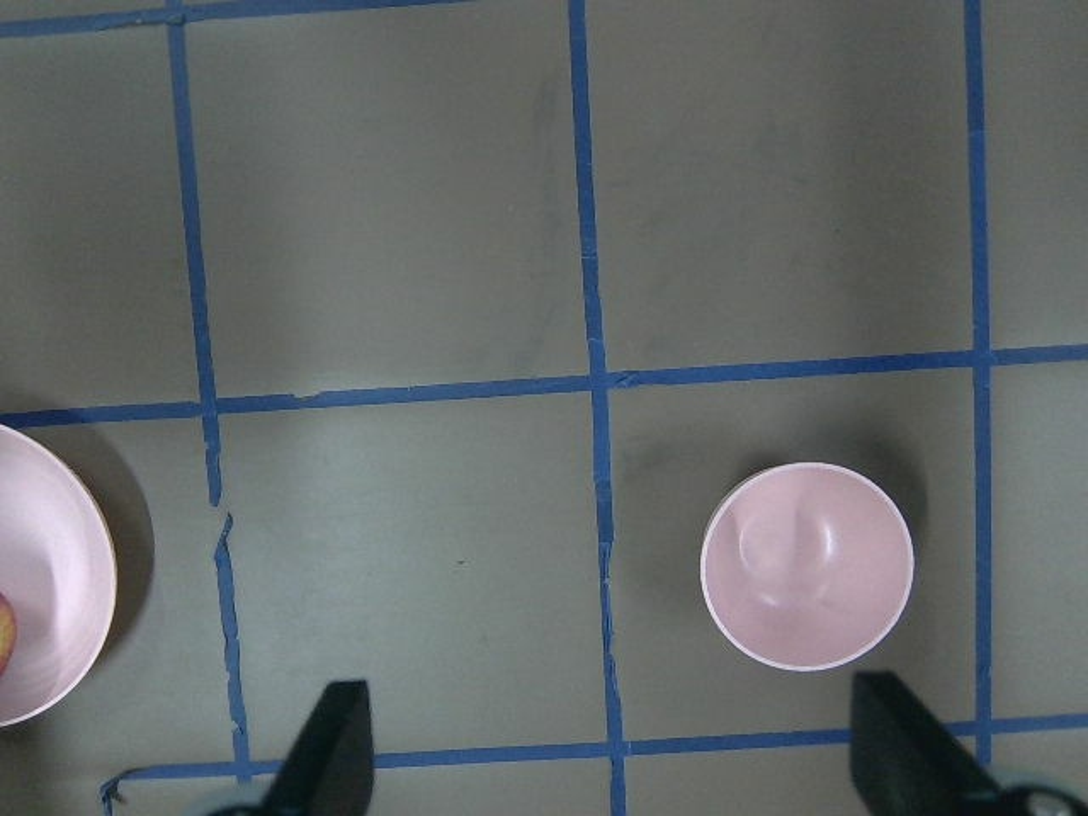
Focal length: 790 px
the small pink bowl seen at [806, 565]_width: 121 mm.
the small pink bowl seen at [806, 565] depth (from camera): 497 mm.
